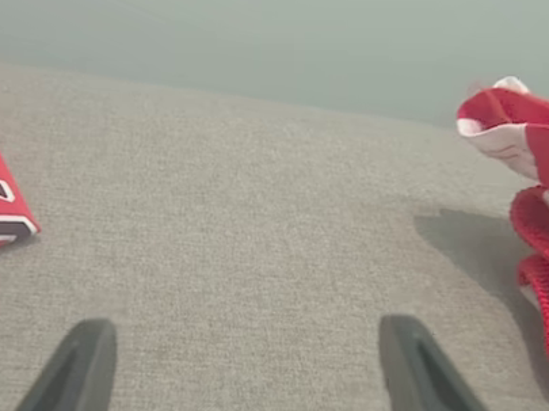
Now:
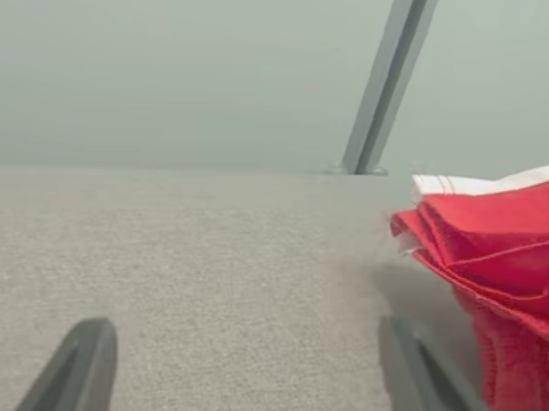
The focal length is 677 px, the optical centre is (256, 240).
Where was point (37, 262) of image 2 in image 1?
[426, 187]
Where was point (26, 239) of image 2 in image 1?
[412, 168]
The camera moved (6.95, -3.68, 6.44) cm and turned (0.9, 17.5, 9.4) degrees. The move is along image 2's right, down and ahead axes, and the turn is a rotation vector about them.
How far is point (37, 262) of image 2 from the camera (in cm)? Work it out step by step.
Same point in image 1: (426, 187)
Lens distortion: small
Corrected for the turn = (426, 187) rotated by (-0.9, -17.5, -9.4) degrees = (207, 189)
Disparity in x = 207 - 37 = 170 px
Pixels from centre = 207 - 256 = -49 px
Depth = (focal length * move right - pixels from centre * move ahead) / disparity = (677 * 6.95 - (-49) * 6.44) / 170 = (4705.15 - (-315.56)) / 170 = 5020.71 / 170 = 29.5 cm
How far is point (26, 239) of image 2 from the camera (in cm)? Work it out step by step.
Same point in image 1: (412, 168)
Lens distortion: small
Corrected for the turn = (412, 168) rotated by (-0.9, -17.5, -9.4) degrees = (191, 173)
Disparity in x = 191 - 26 = 165 px
Pixels from centre = 191 - 256 = -65 px
Depth = (focal length * move right - pixels from centre * move ahead) / disparity = (677 * 6.95 - (-65) * 6.44) / 165 = (4705.15 - (-418.6)) / 165 = 5123.75 / 165 = 31.1 cm
